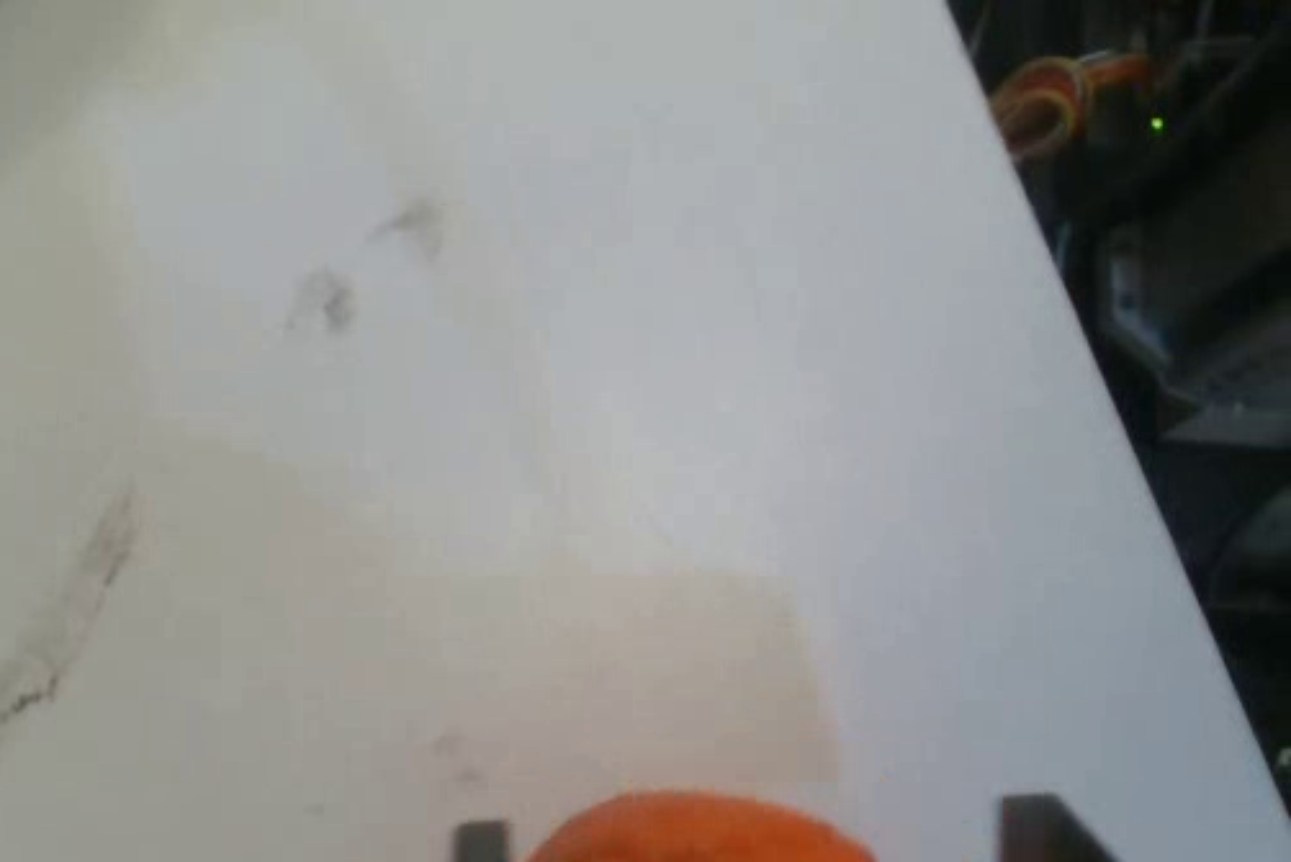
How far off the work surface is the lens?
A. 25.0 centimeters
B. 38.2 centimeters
A
